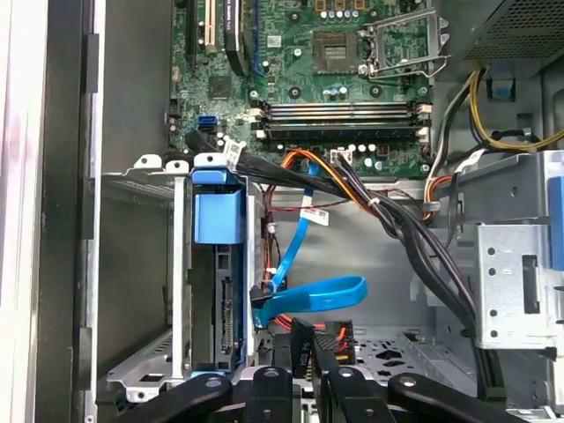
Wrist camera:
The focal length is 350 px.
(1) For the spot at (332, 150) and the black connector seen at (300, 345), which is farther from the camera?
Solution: the spot at (332, 150)
